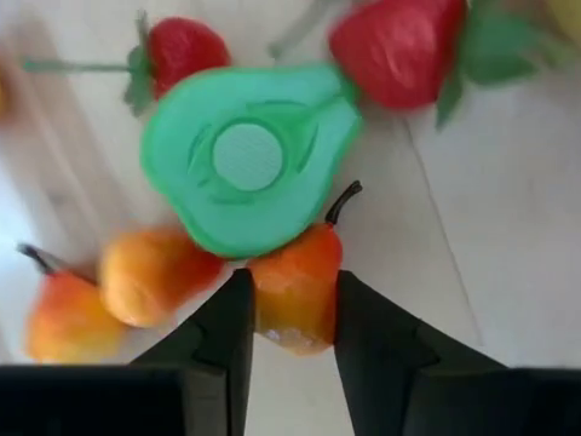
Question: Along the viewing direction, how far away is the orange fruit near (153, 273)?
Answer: I'd estimate 4.2 inches.

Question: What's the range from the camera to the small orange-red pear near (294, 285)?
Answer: It's about 3.8 inches away.

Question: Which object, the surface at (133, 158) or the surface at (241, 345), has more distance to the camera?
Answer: The surface at (133, 158) sits farther back.

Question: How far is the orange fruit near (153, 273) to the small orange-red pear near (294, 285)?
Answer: Estimated: 1.6 inches.

